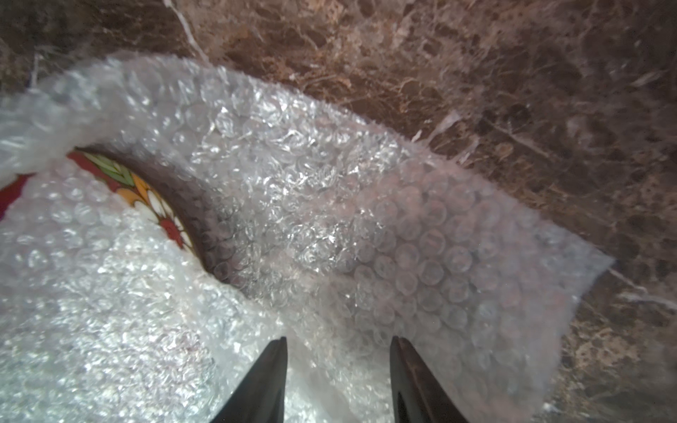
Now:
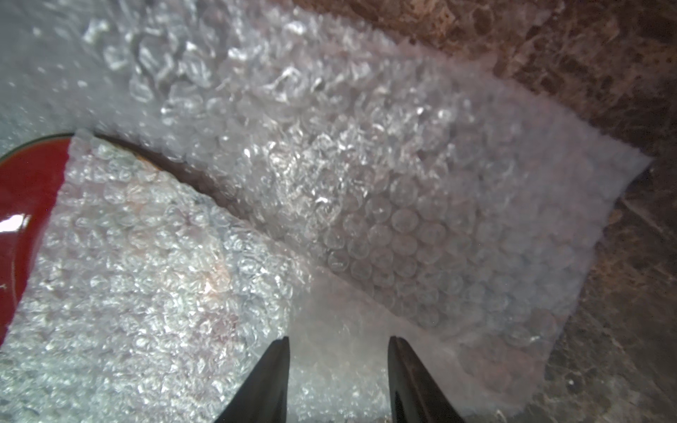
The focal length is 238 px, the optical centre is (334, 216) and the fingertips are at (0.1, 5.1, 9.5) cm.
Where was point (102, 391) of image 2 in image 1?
[55, 402]
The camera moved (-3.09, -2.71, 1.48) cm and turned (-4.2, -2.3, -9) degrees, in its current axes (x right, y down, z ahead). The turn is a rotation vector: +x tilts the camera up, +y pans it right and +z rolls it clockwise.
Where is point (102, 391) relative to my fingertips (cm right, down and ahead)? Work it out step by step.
In image 1: (55, 402)
Lens distortion: small
Corrected for the turn = (55, 402) rotated by (4.2, 2.3, 9) degrees = (66, 328)
Disparity in y = 328 - 391 = -63 px
Pixels from centre = 328 - 216 = 112 px
Depth = (focal length * move down - pixels from centre * move ahead) / disparity = (238 * (-2.71) - 112 * 1.48) / (-63) = (-644.98 - 165.76) / (-63) = -810.74 / (-63) = 12.9 cm
Right of the camera ≈ -12.7 cm
Down from the camera ≈ 8.8 cm
From the fingertips = (right, down, depth) - fingertips = (-12.7, 8.8, 12.9) - (0.1, 5.1, 9.5) = (-12.8, 3.7, 3.4) cm
Between the fingers? no
